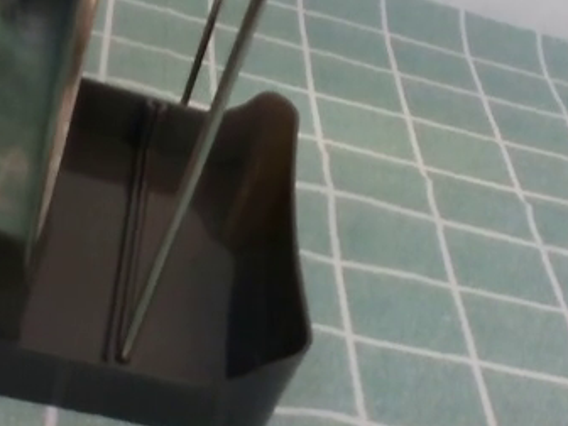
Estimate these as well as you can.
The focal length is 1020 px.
Query: Estimate the true distance between the surface at [76, 141] and the dark rack @ [217, 342]. Measure in millimetres. Return JSON.
Result: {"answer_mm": 110}
Query: What is the distance between the camera and the dark rack @ [217, 342] (millimetres)? Return JSON.
Result: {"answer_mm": 352}
Query: whether the surface at [550, 332] is farther from the viewer than the surface at [555, 95]
Return JSON.
Result: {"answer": false}
Query: Give the depth of the surface at [491, 367] relative to the camera. Measure in millimetres. Return JSON.
Result: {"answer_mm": 398}
